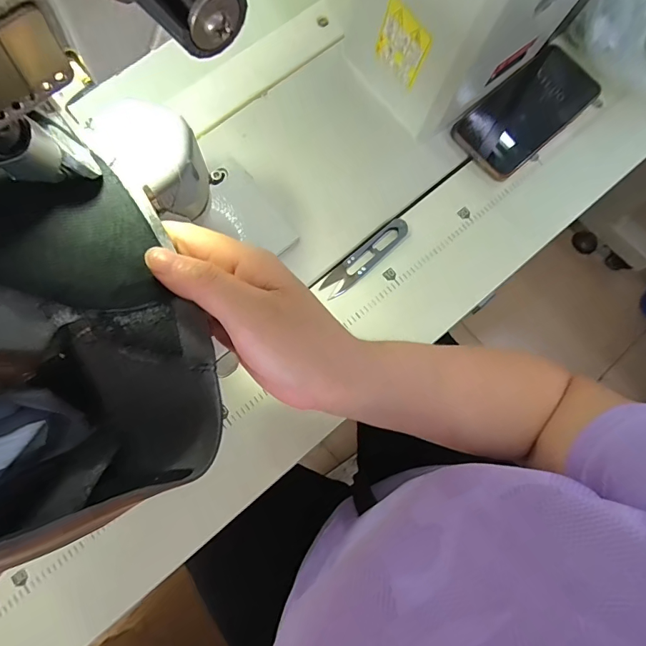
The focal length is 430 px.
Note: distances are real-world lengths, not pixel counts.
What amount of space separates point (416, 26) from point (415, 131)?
0.102m

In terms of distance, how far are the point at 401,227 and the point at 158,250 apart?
0.867ft

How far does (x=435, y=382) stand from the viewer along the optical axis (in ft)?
0.851

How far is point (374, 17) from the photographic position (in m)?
0.366

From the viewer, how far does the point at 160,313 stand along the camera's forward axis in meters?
0.205

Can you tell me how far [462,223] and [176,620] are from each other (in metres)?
0.755

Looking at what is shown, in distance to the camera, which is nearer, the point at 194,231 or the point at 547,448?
the point at 194,231

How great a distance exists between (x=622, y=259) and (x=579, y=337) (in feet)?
0.786

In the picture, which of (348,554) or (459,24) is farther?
(459,24)

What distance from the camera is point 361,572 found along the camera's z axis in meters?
0.231

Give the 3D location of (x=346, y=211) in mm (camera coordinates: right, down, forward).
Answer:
(23, -109, 420)

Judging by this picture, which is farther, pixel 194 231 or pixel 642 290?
pixel 642 290

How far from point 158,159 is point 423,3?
245mm

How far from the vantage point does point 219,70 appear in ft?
1.484

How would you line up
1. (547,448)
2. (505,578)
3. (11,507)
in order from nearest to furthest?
(505,578) < (11,507) < (547,448)

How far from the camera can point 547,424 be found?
0.308 metres

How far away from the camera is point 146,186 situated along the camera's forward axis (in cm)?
21.9

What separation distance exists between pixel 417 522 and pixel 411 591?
0.124 ft

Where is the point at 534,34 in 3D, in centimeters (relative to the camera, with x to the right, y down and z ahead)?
(18.8, -25.6, 38.0)

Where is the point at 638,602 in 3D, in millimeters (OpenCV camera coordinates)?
(119, 106, 161)

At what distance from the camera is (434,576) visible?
0.692 feet

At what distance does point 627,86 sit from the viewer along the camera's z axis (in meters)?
0.429

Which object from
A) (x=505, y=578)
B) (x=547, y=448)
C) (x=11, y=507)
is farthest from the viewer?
(x=547, y=448)
